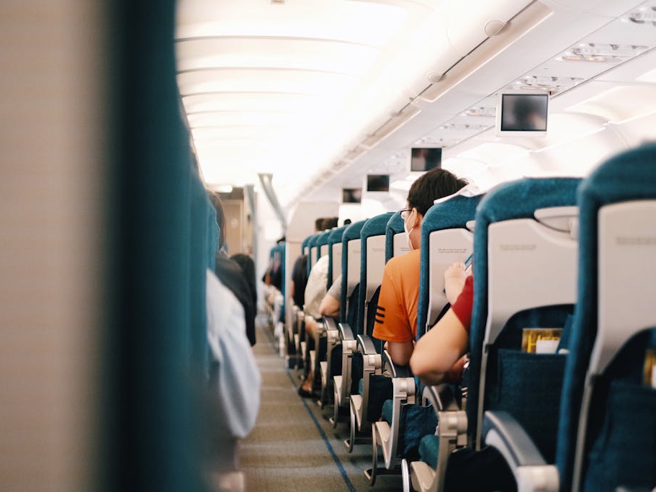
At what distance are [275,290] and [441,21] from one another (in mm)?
5554

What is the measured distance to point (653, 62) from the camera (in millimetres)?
7361

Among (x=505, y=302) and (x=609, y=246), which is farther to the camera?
(x=505, y=302)

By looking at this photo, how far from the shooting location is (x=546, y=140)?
13.9 m

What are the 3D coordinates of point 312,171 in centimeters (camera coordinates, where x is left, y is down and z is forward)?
(42, -195, 1593)

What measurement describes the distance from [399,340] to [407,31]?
5576 millimetres

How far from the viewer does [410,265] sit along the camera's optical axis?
2959 mm

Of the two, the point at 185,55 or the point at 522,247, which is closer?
the point at 185,55

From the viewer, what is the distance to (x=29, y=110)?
0.69m

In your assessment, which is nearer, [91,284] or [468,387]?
[91,284]

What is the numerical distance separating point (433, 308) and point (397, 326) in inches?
19.3

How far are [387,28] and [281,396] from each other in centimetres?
479

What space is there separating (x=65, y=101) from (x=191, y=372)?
14.5 inches

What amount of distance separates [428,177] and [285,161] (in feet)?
41.4

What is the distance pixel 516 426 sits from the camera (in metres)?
1.74

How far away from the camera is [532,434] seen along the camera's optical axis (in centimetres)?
189

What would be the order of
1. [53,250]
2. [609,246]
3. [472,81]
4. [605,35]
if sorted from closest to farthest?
1. [53,250]
2. [609,246]
3. [605,35]
4. [472,81]

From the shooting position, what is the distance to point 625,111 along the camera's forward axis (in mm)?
11554

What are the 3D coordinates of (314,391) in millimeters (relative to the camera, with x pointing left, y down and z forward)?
(144, 1528, 6351)

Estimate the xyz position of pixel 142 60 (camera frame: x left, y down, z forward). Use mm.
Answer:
(218, -217, 707)

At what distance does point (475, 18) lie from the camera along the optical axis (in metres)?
5.28

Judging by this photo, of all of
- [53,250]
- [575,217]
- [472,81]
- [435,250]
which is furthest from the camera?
[472,81]

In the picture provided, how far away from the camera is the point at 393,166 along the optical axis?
14.3 meters
